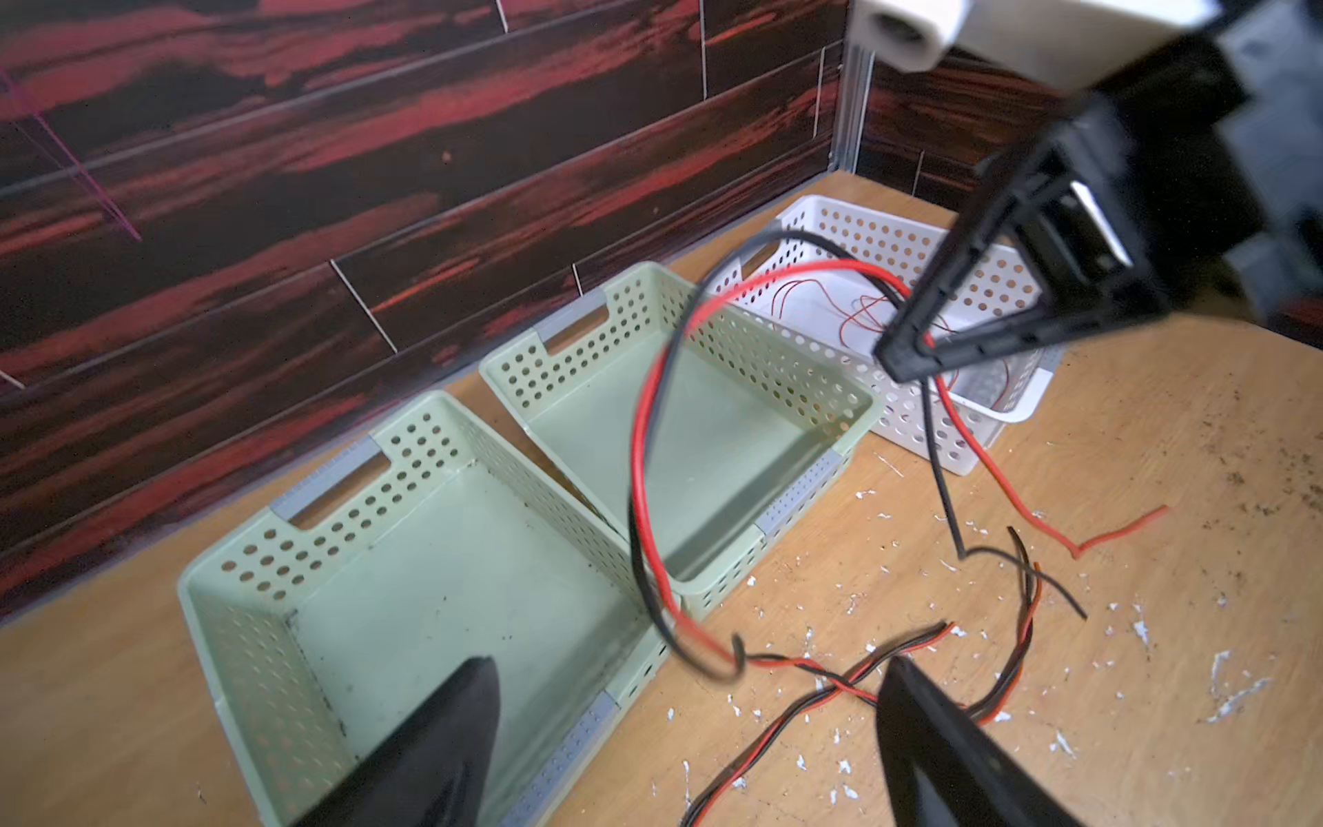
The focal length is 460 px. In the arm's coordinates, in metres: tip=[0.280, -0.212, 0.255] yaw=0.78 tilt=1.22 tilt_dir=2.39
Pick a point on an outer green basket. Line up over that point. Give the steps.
Outer green basket: at (462, 561)
Going straight down, the gripper lands at: (726, 817)
Error right in the image: about -0.212 m
Error up in the image: about 0.163 m
Image right, in the arm's axes = (cos(yaw), sin(yaw)) = (cos(0.78), sin(0.78)) = (0.711, 0.703)
Image up, in the arm's axes = (-sin(yaw), cos(yaw)) = (-0.703, 0.711)
Move = error right * image right + error up * image up = -0.212 * (0.711, 0.703) + 0.163 * (-0.703, 0.711) = (-0.265, -0.033) m
Goal = tip + move = (0.280, -0.212) + (-0.265, -0.033) = (0.015, -0.245) m
Length of the move = sqrt((-0.265)^2 + (-0.033)^2) = 0.267 m
Already lined up (within 0.02 m)? 0.267 >= 0.02, so no
